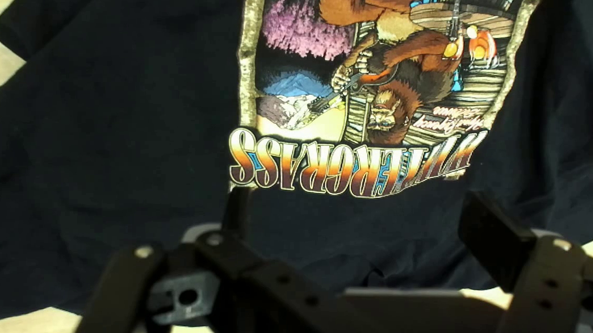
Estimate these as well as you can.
**I need to know: is point (362, 188) nearer the camera than point (431, 257) is?
(A) No (B) Yes**
B

**Of point (335, 237) and point (58, 295), which sits deeper in the scene?
(A) point (58, 295) (B) point (335, 237)**
B

**Please report the distance between the lens and point (496, 139).
(A) 37 cm (B) 58 cm**
A

**What's the range from the camera to point (413, 187)?
(A) 166 cm (B) 343 cm (C) 39 cm (D) 80 cm**
C

**What's the camera's distance to point (582, 234)?
(A) 99 cm (B) 52 cm (C) 28 cm**
B

